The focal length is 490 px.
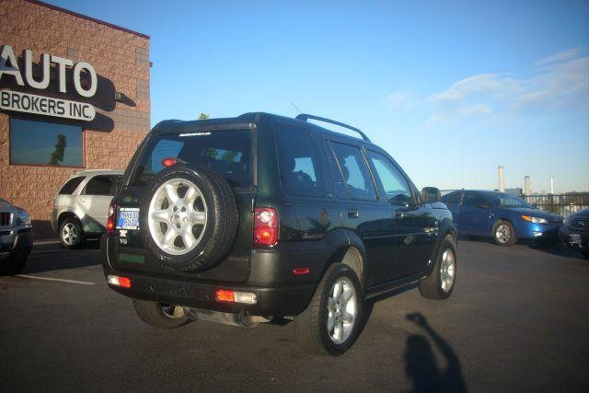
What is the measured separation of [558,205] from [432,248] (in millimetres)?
15585

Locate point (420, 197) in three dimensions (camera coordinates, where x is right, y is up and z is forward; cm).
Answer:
(156, -1, 604)

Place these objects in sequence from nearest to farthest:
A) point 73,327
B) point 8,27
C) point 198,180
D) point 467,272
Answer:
1. point 198,180
2. point 73,327
3. point 467,272
4. point 8,27

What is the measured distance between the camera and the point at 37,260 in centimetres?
970

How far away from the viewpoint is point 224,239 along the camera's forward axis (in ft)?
11.2

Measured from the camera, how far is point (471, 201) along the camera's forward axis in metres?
14.7

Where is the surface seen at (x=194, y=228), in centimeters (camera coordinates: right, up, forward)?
(-74, -24, 359)

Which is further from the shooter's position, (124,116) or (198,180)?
(124,116)

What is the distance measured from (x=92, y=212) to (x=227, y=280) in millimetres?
8948

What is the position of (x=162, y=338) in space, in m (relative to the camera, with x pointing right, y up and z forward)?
(-1.22, -1.31, 4.49)

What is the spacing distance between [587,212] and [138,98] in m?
14.6

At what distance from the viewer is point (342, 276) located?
4098mm

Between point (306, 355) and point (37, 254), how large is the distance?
880 cm

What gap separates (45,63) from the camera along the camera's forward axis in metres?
14.5

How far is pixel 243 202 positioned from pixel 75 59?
48.9ft

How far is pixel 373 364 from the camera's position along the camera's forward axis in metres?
3.88

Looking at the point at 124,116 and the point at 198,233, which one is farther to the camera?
the point at 124,116

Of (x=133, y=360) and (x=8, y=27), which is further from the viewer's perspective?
(x=8, y=27)

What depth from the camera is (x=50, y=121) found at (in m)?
15.3

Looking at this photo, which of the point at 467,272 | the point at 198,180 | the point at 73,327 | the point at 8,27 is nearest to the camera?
the point at 198,180

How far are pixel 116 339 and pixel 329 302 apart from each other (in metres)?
2.02

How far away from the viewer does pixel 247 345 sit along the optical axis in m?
4.36

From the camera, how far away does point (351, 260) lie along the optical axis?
14.5ft
